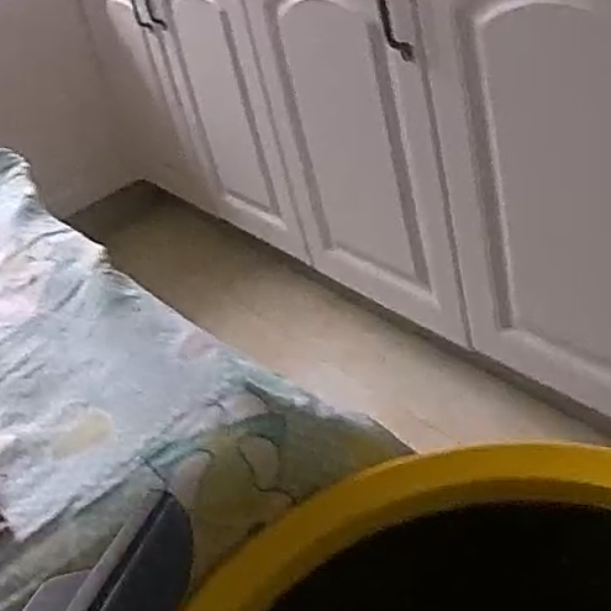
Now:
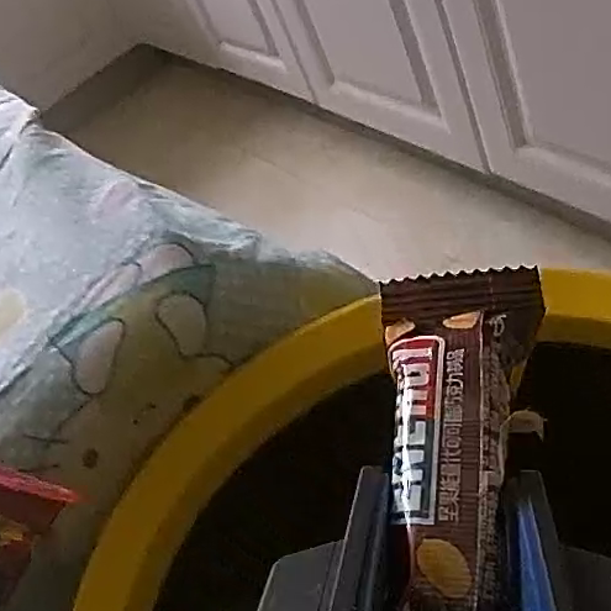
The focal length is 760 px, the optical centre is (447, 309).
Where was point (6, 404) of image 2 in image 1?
[102, 508]
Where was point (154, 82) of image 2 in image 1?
[150, 219]
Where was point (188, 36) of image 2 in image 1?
[191, 181]
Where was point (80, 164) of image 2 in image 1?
[153, 308]
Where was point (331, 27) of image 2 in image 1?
[336, 196]
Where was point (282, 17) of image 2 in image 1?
[289, 180]
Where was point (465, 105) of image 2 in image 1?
[456, 284]
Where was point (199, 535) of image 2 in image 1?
out of view
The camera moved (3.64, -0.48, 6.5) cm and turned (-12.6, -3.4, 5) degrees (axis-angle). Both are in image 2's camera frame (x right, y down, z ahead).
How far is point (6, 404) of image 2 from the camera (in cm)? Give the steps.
Same point in image 1: (102, 508)
Lens distortion: too large to triangulate
Depth by eye ≈ 23.3 cm
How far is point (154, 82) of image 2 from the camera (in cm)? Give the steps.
Same point in image 1: (150, 219)
Lens distortion: too large to triangulate
Depth by eye ≈ 170.0 cm
